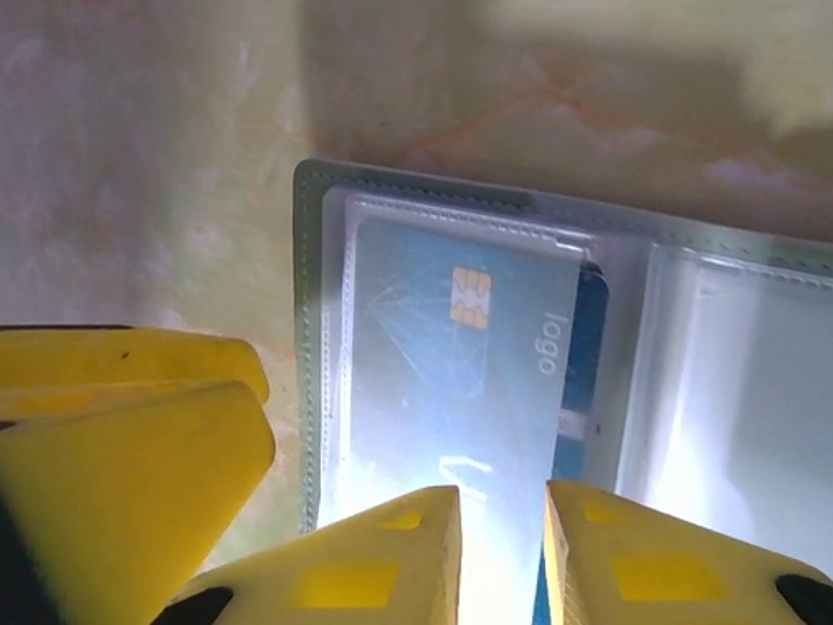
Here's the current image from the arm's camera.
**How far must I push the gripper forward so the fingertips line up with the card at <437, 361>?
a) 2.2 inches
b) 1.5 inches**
b) 1.5 inches

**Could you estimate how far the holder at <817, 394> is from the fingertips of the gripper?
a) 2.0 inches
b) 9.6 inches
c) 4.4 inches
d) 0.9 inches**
a) 2.0 inches

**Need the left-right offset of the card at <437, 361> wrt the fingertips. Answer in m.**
left: 0.012 metres

